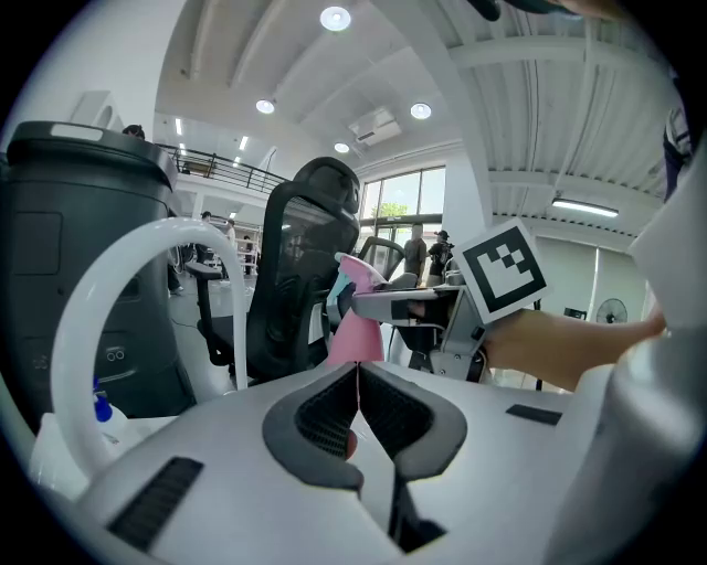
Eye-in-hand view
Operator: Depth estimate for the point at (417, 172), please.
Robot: 473 cm
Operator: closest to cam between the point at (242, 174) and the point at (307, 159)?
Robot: the point at (242, 174)
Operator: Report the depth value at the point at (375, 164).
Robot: 504 cm
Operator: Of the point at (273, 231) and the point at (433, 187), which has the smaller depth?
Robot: the point at (273, 231)
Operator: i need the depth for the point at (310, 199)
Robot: 42 cm
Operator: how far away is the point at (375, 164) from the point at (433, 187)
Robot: 214 cm
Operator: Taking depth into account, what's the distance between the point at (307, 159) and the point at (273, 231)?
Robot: 608 cm
